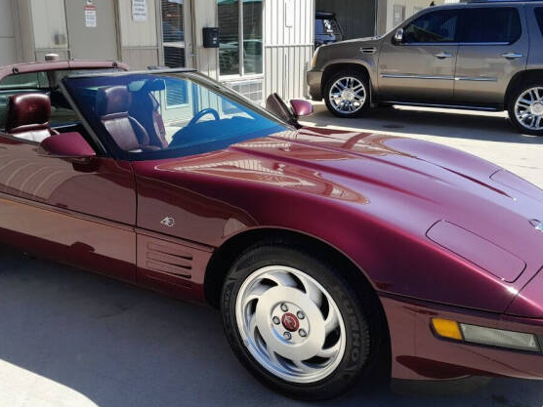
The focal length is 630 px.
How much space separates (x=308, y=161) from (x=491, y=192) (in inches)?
34.2

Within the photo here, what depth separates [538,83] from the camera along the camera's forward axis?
943cm

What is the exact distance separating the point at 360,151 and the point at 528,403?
143 cm

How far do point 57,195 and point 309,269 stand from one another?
58.4 inches

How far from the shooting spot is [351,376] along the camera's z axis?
2.45 meters

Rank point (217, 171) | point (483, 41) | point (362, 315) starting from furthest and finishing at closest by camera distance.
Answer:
point (483, 41)
point (217, 171)
point (362, 315)

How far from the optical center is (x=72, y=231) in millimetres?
3147

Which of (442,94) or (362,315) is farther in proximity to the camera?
(442,94)

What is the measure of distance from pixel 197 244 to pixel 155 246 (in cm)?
25

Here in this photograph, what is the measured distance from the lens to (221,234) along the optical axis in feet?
8.70

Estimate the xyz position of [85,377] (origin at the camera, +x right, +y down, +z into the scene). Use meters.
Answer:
(-0.85, 0.79, 2.80)

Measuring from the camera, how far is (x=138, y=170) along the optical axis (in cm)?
289

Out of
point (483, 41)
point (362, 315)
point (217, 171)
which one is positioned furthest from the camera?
point (483, 41)

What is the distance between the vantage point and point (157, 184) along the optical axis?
2823mm

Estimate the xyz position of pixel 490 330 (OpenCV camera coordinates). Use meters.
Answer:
(0.75, 0.44, 2.18)

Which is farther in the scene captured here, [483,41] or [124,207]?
[483,41]

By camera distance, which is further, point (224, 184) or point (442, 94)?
point (442, 94)

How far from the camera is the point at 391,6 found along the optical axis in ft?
60.0

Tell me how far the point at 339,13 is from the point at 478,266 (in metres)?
21.3

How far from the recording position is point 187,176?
279 cm

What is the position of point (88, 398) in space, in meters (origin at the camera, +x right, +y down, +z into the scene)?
(-0.79, 0.84, 2.63)

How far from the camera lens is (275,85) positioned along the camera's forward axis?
42.7 feet

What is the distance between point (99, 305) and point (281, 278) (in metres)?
1.46
